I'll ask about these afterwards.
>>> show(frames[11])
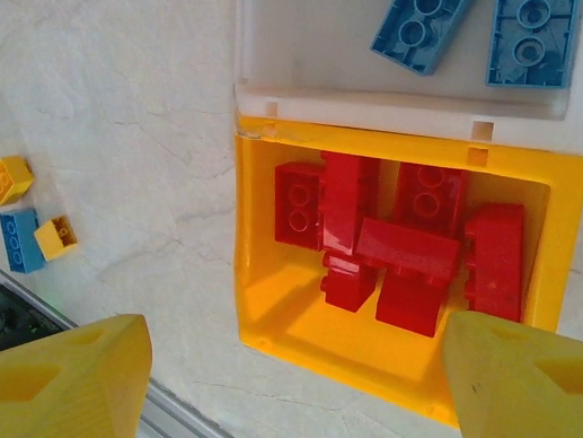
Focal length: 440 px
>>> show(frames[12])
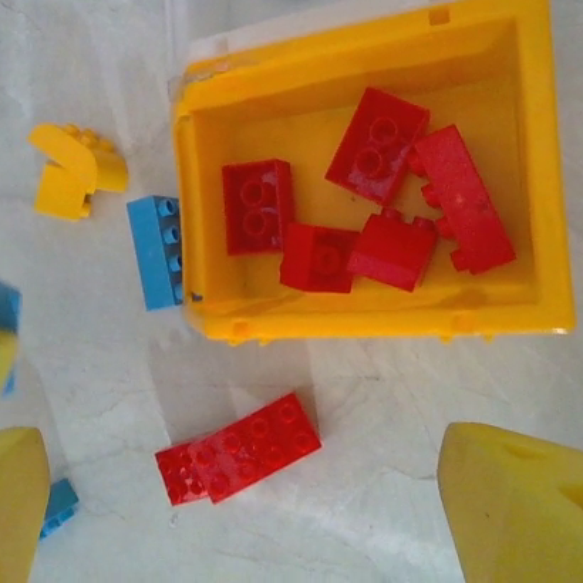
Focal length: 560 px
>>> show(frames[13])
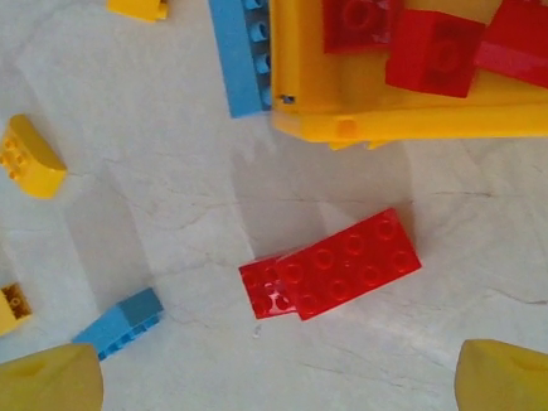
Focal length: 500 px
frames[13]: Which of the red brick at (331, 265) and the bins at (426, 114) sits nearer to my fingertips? It would be the bins.
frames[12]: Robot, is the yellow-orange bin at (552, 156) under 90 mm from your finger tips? No.
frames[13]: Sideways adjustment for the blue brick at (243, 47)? I'd say 15 mm to the left.
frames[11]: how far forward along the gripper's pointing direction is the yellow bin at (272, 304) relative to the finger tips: Something like 118 mm.
